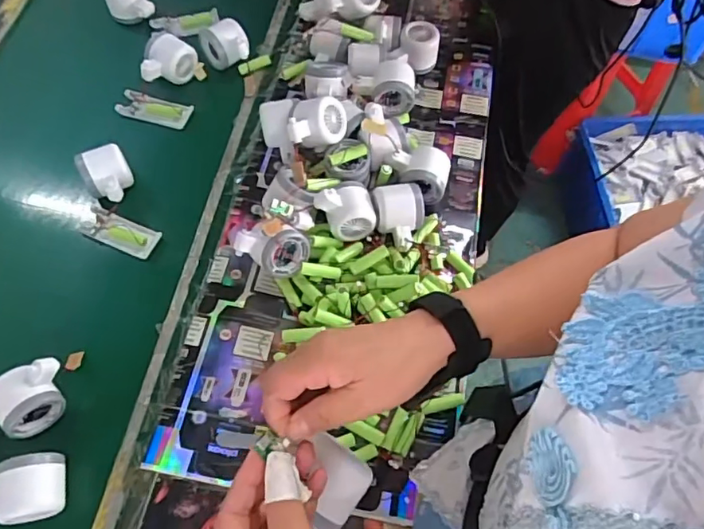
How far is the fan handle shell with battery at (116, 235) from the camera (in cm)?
68.5
